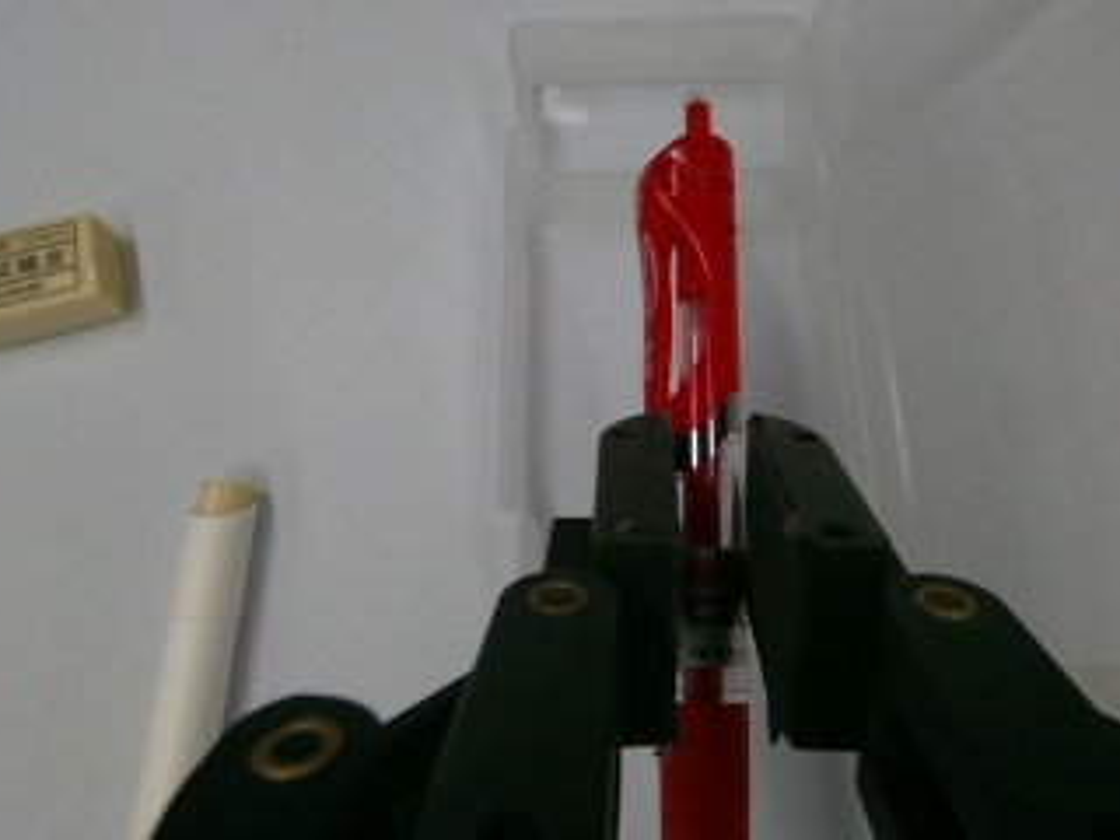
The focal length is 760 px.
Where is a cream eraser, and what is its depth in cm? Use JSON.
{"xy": [33, 278], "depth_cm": 16.9}
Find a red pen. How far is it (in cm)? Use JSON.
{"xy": [684, 197], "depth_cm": 9.6}
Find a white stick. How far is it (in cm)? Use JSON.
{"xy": [218, 523], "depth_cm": 15.5}
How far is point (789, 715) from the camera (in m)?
0.07
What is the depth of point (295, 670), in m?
0.16
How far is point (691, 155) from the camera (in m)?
0.10
